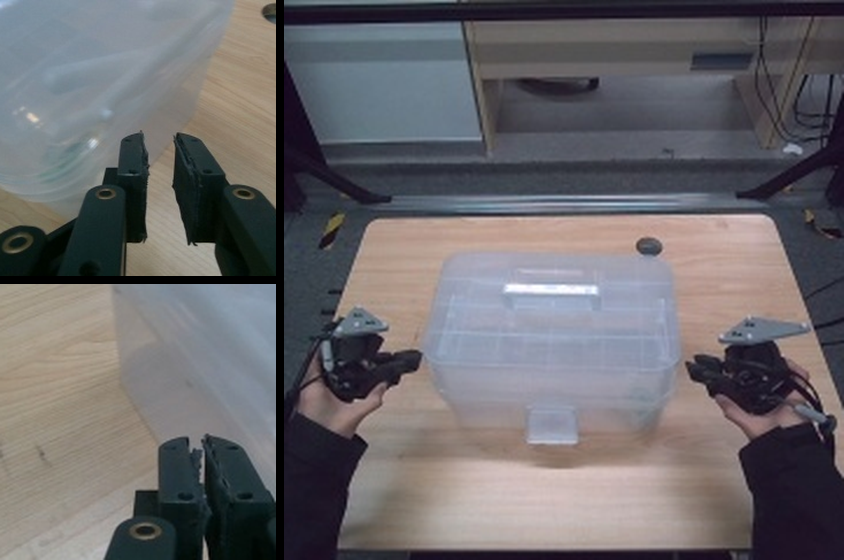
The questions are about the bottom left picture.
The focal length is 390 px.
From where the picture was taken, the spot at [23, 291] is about 29.5 centimeters away.
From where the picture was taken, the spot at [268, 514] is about 7.5 centimeters away.
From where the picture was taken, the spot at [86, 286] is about 30.0 centimeters away.
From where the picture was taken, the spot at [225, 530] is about 7.7 centimeters away.
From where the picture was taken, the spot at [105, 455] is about 22.7 centimeters away.
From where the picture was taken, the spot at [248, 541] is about 7.5 centimeters away.
